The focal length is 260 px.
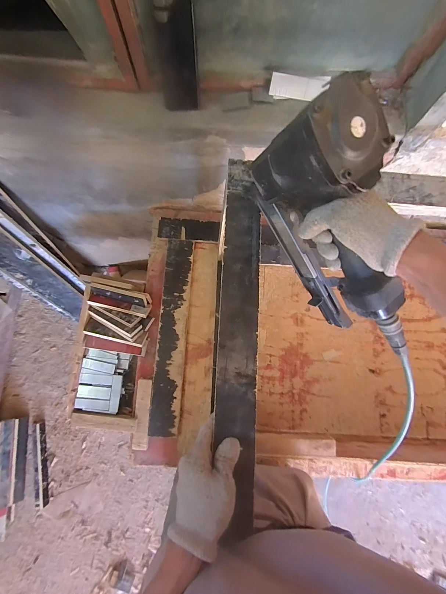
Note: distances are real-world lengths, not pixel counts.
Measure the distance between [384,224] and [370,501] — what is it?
1683 millimetres

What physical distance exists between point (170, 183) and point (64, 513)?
160.0 centimetres

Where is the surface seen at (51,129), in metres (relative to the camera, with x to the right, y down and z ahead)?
(-0.378, -0.372, 0.571)

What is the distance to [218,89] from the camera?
56.1 centimetres

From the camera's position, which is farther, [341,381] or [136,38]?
[341,381]

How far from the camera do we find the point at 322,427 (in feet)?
2.55

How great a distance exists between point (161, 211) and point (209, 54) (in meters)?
0.48

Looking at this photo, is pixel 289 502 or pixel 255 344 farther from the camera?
pixel 289 502

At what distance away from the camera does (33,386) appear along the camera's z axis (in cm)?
137.1

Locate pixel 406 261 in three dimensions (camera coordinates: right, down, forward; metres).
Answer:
(0.187, -0.036, 0.263)

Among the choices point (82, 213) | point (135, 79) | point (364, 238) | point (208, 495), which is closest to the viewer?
point (364, 238)

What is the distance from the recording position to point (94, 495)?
4.193 feet

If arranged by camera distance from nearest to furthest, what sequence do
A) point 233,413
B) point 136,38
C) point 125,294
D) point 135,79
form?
point 233,413
point 136,38
point 135,79
point 125,294

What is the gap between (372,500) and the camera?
4.396ft

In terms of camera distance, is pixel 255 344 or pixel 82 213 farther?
pixel 82 213

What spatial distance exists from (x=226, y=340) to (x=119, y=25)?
0.57 m

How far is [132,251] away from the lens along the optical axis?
4.113 feet

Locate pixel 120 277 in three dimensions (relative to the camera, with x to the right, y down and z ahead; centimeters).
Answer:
(-57.1, -11.0, 144.1)

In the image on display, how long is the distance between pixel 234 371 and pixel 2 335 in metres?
1.48

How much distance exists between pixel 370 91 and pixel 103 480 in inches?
66.51

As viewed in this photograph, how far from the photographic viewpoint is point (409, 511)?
134.5 cm

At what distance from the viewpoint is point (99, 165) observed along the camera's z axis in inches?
26.33

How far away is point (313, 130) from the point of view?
21.3cm
